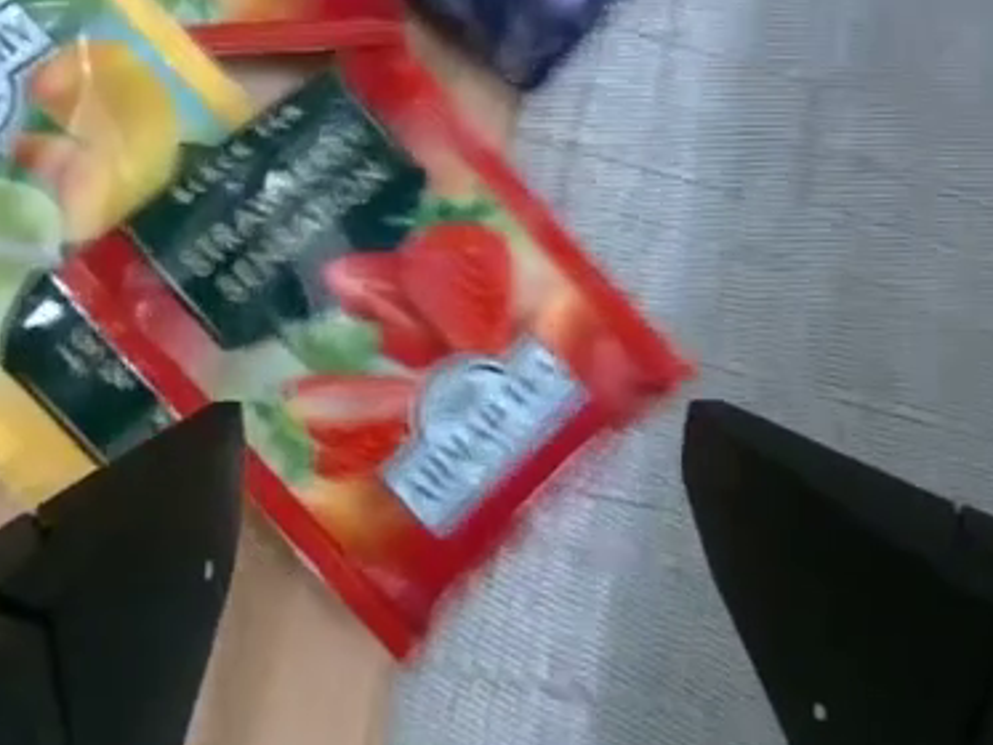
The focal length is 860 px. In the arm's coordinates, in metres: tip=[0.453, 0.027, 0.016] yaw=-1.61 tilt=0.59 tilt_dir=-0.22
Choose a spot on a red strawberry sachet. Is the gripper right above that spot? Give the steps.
Red strawberry sachet: pixel (384, 349)
Where the gripper would land: (458, 438)
Error right in the image ≈ -0.012 m
Error up in the image ≈ 0.014 m
Image right, in the arm's axes = (cos(yaw), sin(yaw)) = (cos(-1.61), sin(-1.61)) = (-0.039, -0.999)
Image up, in the arm's axes = (-sin(yaw), cos(yaw)) = (0.999, -0.039)
Move = error right * image right + error up * image up = -0.012 * (-0.039, -0.999) + 0.014 * (0.999, -0.039) = (0.014, 0.011) m
New position = tip + move = (0.453, 0.027) + (0.014, 0.011) = (0.467, 0.038) m
Length of the move = sqrt(0.014^2 + 0.011^2) = 0.018 m
Lined up (within 0.02 m)? 0.018 < 0.02, so yes
